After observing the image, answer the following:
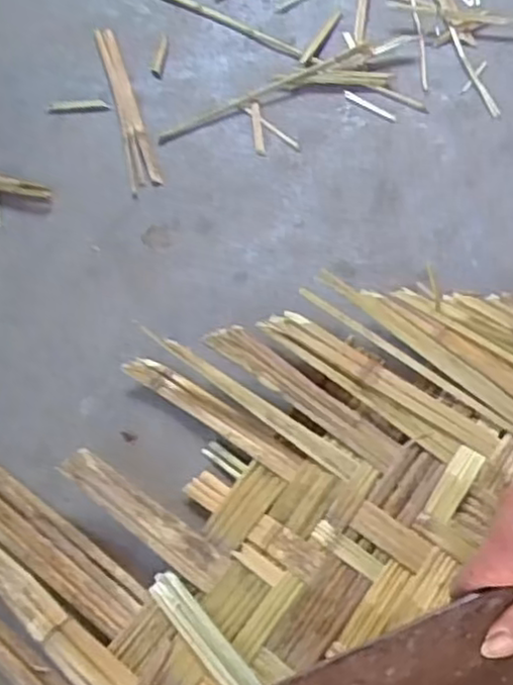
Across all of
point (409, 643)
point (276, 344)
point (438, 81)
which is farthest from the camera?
point (438, 81)

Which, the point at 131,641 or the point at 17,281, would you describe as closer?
the point at 131,641

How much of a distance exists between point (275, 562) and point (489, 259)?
0.948ft

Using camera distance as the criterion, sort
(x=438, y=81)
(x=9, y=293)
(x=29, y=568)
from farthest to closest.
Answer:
(x=438, y=81)
(x=9, y=293)
(x=29, y=568)

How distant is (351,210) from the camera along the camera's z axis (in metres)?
0.615

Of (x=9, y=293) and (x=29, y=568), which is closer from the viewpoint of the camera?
(x=29, y=568)

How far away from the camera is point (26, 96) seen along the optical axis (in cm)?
75.0

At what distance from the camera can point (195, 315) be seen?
58.2 centimetres

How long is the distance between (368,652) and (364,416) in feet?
0.629

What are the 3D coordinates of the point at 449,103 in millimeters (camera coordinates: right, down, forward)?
(185, -228, 678)

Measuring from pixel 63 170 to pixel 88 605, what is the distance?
398mm

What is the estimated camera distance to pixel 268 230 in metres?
0.612

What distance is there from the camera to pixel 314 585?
441 millimetres

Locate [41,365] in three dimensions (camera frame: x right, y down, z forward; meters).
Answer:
(-0.161, 0.017, 0.569)

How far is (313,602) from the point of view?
0.435m

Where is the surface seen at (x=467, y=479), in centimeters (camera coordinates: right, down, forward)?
(13.6, 8.9, 46.0)

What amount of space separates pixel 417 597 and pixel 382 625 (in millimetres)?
27

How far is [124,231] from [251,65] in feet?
0.798

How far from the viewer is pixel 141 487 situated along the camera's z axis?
19.69 inches

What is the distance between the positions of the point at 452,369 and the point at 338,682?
0.783 feet

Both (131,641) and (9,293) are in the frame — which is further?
(9,293)

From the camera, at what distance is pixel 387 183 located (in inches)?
24.49

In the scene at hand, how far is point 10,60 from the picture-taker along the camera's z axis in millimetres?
782
